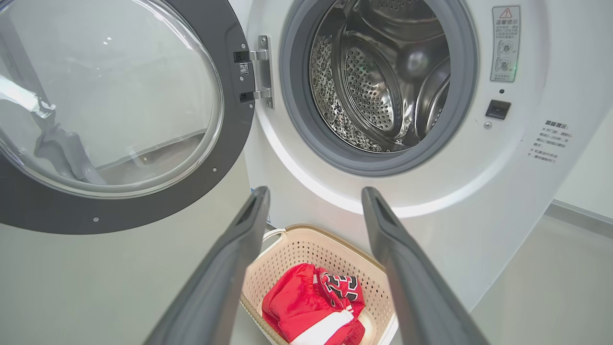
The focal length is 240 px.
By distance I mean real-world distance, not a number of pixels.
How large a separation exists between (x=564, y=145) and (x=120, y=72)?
574mm

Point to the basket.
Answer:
(311, 239)

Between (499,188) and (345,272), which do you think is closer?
(499,188)

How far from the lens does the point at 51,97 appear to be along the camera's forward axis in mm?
284

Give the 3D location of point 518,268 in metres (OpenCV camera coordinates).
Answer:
(0.606, 0.225, 0.641)

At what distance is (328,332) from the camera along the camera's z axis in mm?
397

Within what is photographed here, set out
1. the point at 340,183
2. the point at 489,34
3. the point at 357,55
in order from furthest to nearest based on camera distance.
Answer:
the point at 357,55, the point at 340,183, the point at 489,34

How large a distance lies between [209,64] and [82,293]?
0.645 meters

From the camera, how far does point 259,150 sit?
22.94 inches

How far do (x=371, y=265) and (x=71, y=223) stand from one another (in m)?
0.523

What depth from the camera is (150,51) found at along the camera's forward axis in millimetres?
336

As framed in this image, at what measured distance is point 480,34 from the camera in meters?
0.268

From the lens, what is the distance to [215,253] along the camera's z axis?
0.075 metres

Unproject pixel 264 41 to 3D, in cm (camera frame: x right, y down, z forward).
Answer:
(-8.2, -29.1, 45.6)

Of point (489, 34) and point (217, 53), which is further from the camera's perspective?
point (217, 53)

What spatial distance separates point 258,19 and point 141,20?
0.204m

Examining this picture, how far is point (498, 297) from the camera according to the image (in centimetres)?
57.1

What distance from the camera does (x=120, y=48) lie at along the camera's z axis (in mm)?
313
